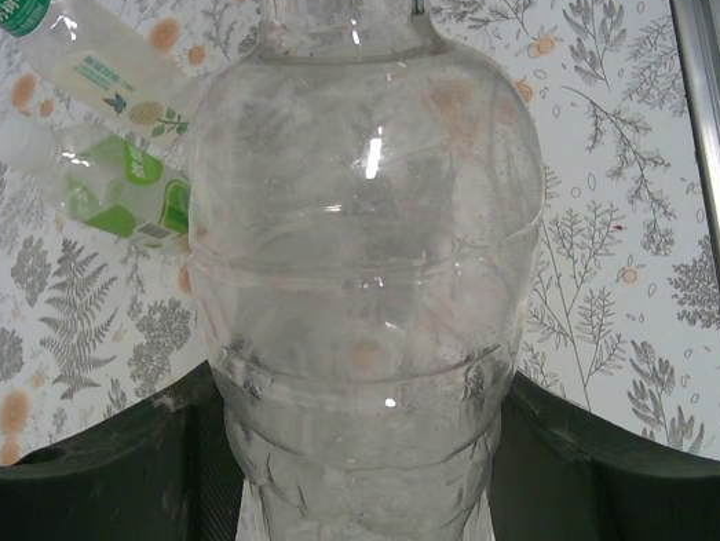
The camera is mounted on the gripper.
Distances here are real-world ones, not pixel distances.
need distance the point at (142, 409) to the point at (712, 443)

30.5 centimeters or so.

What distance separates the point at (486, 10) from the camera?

About 40.0 centimeters from the camera.

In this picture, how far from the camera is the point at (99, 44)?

Looks like 38.9 centimeters.

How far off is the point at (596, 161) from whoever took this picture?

Around 34.3 centimeters.

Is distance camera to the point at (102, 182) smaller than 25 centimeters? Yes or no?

No.

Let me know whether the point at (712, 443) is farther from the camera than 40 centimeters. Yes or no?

No.

